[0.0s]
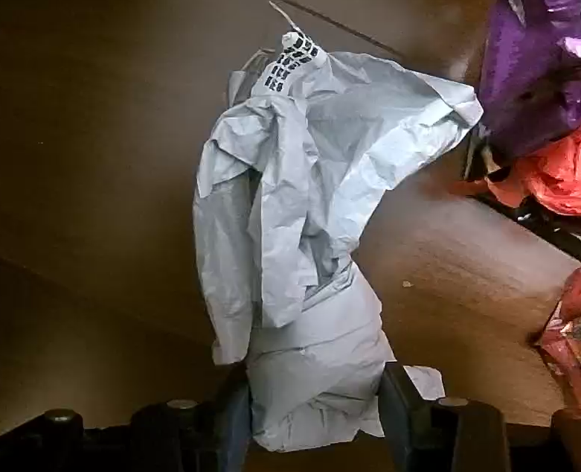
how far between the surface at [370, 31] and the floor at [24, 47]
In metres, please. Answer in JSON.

{"value_m": 0.146}

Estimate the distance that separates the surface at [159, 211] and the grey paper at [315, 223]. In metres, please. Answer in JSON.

{"value_m": 0.106}

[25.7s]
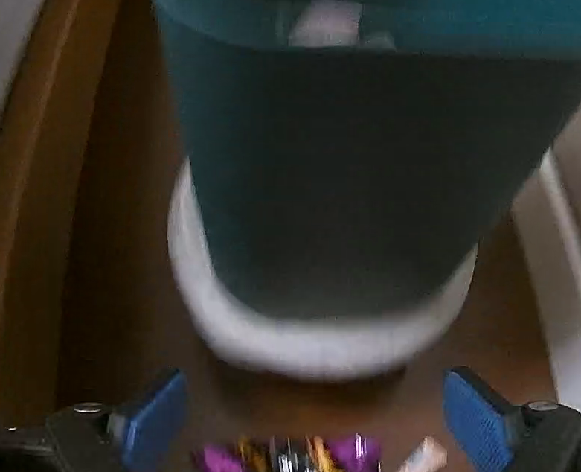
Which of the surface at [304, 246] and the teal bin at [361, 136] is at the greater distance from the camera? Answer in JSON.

{"value": "surface at [304, 246]"}

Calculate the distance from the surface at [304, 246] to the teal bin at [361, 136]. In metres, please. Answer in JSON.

{"value_m": 0.100}

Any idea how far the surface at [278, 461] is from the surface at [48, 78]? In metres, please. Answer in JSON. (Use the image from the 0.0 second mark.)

{"value_m": 0.191}

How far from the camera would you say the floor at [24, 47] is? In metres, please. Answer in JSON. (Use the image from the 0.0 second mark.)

{"value_m": 0.206}

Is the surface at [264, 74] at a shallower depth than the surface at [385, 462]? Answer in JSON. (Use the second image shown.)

{"value": true}

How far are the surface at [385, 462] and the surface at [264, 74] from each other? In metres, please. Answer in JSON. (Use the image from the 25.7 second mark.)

{"value_m": 0.466}

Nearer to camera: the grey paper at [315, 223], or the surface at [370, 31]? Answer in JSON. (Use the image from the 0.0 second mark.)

{"value": "grey paper at [315, 223]"}

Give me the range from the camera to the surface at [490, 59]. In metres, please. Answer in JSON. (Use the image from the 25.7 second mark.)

{"value_m": 0.191}

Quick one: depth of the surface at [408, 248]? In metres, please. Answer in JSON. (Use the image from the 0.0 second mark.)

{"value_m": 0.236}

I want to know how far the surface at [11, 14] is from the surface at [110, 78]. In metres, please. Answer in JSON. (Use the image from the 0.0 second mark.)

{"value_m": 0.056}

